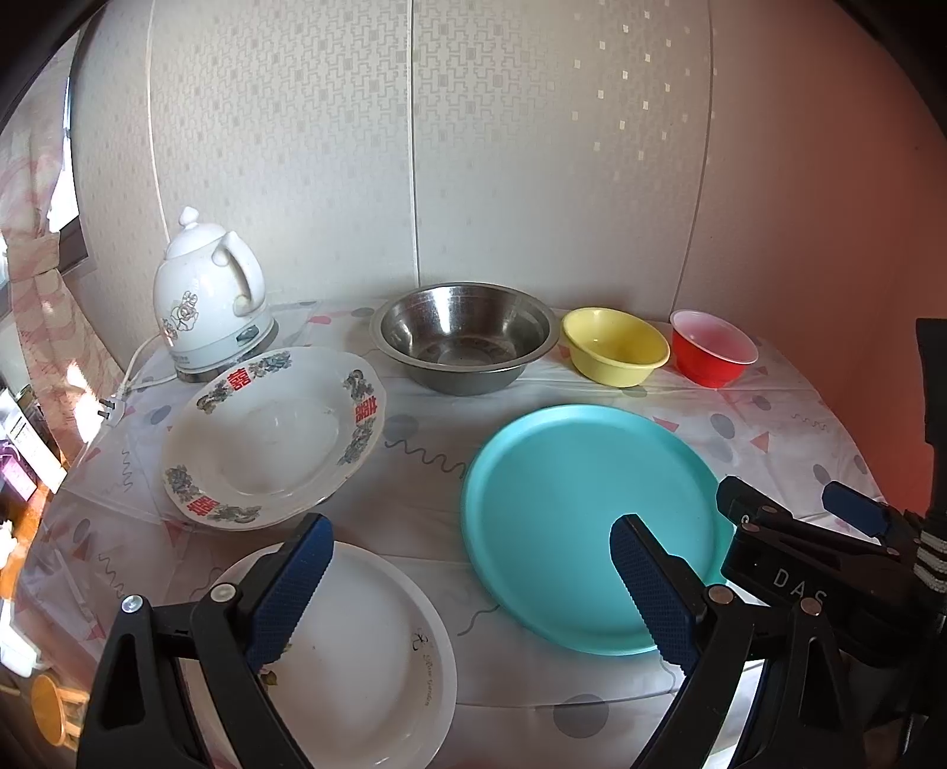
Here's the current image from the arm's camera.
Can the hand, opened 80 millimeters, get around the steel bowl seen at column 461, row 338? nope
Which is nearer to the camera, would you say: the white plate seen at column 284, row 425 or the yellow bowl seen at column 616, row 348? white plate
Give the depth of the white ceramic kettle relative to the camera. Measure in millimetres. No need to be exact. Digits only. 309
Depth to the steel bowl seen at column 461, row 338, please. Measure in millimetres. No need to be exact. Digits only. 402
